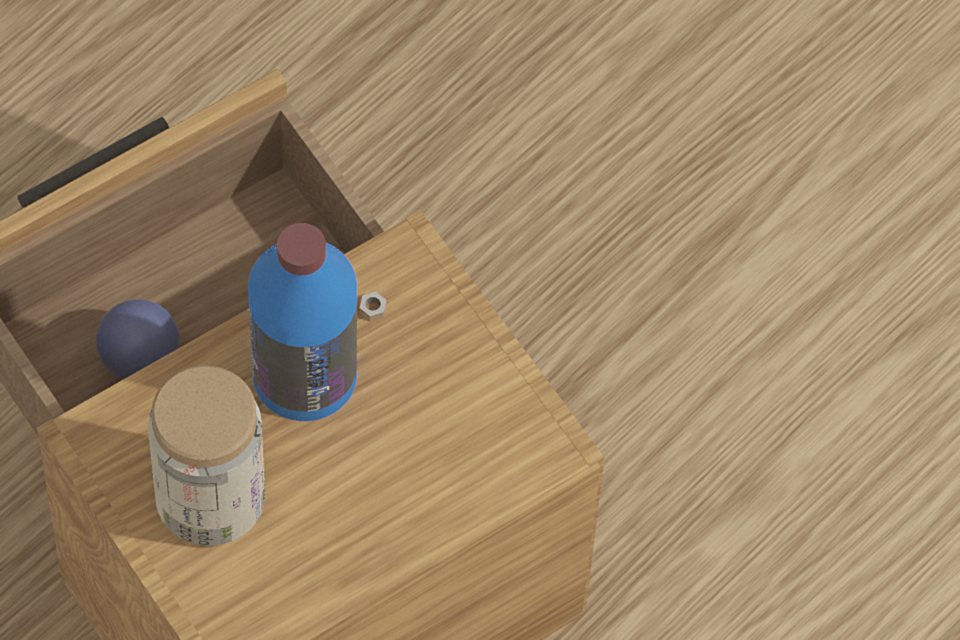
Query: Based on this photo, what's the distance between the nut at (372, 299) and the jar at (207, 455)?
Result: ~0.24 m
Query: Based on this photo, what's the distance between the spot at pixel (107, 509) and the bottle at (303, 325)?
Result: ~0.19 m
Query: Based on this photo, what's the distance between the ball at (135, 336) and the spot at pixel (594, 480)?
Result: ~0.33 m
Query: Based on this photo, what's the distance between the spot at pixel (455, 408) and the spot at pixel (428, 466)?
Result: ~0.05 m
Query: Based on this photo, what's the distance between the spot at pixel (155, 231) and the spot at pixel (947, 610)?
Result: ~0.62 m
